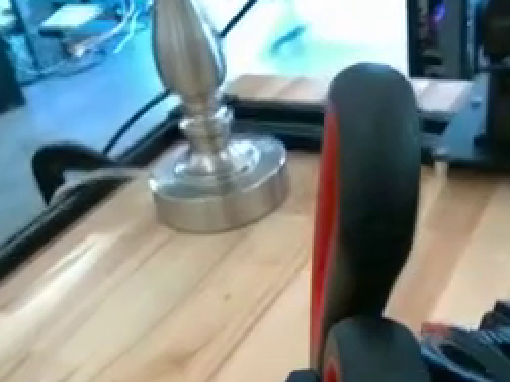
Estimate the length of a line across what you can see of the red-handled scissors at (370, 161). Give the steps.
True size ≈ 3.3 cm
Edge pixels: (357, 315), (379, 66)
Apparent size = √((379 - 357)² + (315 - 66)²) = 250 px
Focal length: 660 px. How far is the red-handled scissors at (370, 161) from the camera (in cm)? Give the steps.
Distance = focal length · true size / apparent size = 660 · 3.3 / 250 = 8.7 cm
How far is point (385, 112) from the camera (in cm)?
8.1
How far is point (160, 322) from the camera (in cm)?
48.5
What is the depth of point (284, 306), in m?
0.478
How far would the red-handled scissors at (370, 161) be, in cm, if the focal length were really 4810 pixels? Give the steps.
Distance = focal length · true size / apparent size = 4810 · 3.3 / 250 = 63.5 cm
